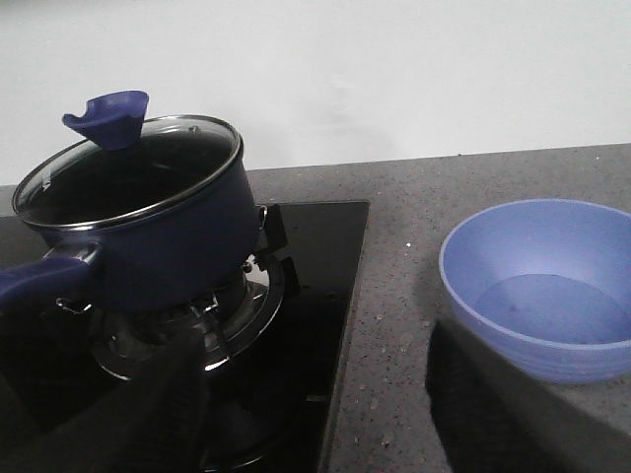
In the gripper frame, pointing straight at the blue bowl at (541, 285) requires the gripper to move down.
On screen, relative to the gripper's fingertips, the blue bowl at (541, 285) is higher.
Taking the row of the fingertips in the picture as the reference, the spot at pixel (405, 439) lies below it.
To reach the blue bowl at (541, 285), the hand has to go right.
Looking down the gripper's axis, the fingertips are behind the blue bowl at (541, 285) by 25 cm.
